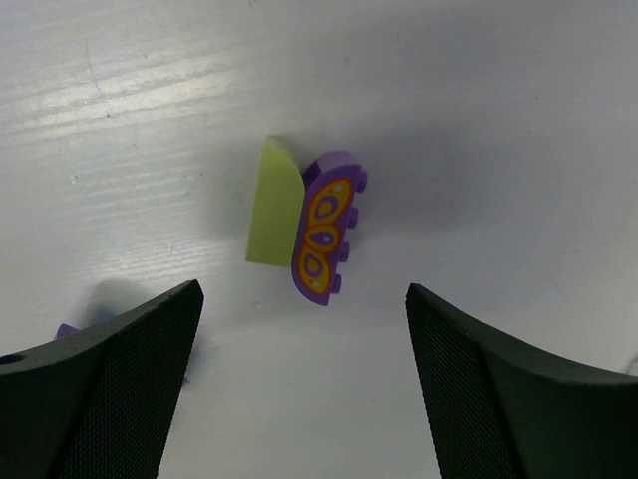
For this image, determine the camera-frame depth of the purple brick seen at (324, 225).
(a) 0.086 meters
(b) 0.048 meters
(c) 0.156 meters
(c)
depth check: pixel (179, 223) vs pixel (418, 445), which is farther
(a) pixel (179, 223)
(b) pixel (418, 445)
(b)
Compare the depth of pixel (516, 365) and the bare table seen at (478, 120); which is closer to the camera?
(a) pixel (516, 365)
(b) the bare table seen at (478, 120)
(a)
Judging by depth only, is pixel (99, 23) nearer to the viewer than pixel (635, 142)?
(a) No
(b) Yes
(b)
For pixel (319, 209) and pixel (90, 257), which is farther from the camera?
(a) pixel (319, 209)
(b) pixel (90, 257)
(b)
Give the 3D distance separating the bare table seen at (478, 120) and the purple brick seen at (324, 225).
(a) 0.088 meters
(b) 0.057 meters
(a)
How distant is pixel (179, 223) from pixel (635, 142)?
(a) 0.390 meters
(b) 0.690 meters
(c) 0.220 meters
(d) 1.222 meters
(c)
